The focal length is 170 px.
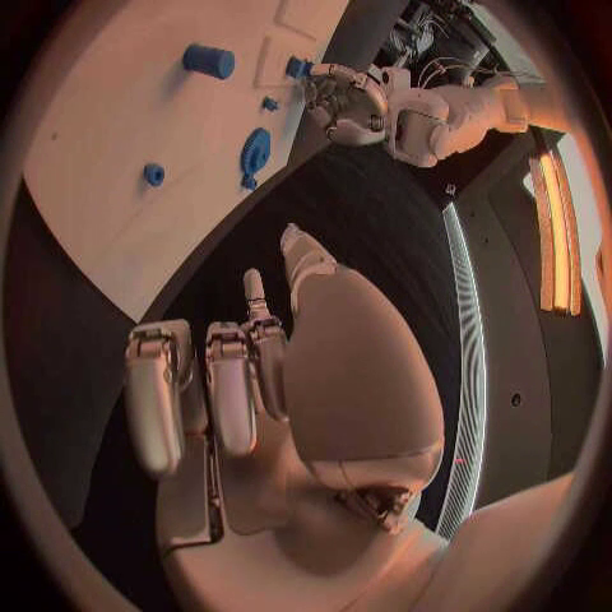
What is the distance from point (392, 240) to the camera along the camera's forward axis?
1068mm

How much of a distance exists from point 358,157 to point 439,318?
126.1 centimetres

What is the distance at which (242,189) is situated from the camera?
0.847ft

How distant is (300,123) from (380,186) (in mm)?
1247

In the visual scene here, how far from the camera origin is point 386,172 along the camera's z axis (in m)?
1.36

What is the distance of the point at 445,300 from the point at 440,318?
0.22m

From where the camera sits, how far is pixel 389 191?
1.26 metres

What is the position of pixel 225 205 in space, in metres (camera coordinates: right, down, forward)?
(-0.122, -0.127, 0.239)

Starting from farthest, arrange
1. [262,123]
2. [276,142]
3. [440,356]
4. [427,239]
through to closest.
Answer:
[427,239]
[440,356]
[276,142]
[262,123]

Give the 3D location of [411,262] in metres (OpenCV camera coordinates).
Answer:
(0.806, -0.256, 1.095)

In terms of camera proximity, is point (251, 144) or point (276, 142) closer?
point (251, 144)

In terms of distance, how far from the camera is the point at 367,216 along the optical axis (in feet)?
3.39

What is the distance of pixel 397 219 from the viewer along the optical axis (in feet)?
3.84

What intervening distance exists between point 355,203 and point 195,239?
1.06 m

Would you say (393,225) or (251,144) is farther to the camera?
(393,225)

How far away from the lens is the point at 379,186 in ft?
3.97

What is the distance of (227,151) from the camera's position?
16.8 centimetres

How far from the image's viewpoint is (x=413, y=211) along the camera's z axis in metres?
1.35

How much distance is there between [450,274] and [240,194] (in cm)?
195.3

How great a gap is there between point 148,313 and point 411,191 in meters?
2.15

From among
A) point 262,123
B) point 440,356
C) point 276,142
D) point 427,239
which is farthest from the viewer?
point 427,239

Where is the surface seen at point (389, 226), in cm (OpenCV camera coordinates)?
(63.9, -46.2, 110.1)

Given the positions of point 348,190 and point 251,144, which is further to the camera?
point 348,190
